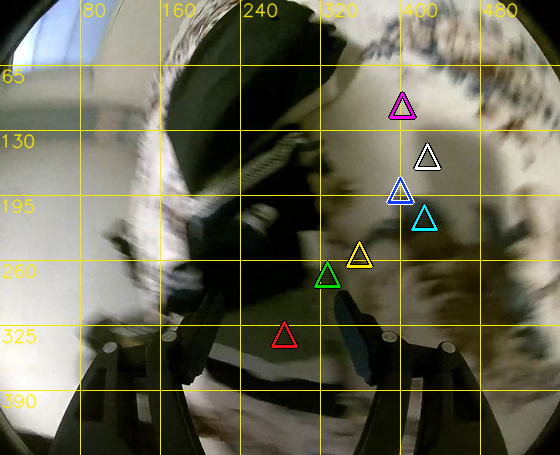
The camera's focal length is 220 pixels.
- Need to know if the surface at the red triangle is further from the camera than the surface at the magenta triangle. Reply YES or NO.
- YES
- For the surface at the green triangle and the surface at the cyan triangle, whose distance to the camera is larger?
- the surface at the green triangle
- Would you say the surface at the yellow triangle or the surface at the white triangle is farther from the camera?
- the surface at the yellow triangle
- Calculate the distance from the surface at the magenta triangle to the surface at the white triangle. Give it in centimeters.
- around 3.2cm
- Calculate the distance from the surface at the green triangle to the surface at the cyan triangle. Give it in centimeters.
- around 6.3cm
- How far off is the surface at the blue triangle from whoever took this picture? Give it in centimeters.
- around 9.2cm
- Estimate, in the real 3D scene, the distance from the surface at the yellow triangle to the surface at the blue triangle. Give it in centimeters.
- around 4.0cm
